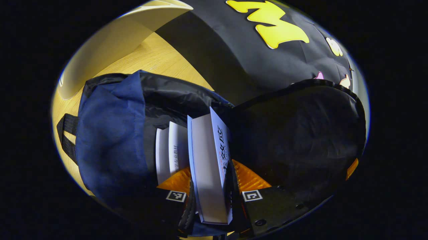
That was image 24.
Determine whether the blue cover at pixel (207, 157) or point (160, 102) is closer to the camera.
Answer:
blue cover at pixel (207, 157)
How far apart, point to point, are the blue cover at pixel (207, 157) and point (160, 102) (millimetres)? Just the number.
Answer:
122
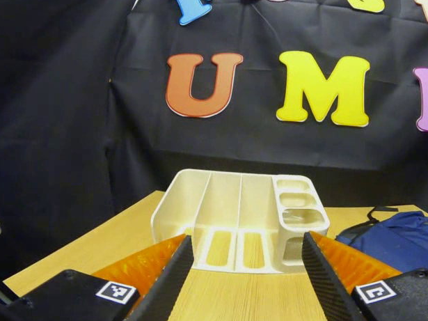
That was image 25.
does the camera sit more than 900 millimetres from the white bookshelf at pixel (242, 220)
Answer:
no
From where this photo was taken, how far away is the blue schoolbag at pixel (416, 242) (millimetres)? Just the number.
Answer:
322
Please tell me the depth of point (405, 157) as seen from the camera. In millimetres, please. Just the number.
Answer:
586
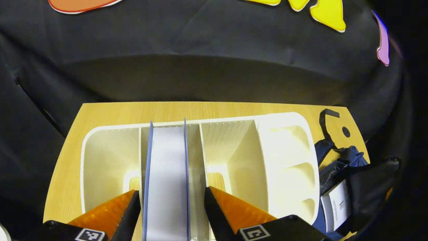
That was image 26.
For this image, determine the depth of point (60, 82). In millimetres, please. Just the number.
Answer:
333
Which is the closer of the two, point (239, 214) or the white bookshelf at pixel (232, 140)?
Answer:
point (239, 214)
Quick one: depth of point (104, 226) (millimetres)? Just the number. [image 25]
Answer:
544
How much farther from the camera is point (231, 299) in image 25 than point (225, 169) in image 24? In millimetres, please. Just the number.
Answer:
202
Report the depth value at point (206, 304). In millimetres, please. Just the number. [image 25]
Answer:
298
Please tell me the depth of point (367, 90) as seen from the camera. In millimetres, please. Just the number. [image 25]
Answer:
613
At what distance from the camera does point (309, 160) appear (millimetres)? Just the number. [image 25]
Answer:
711
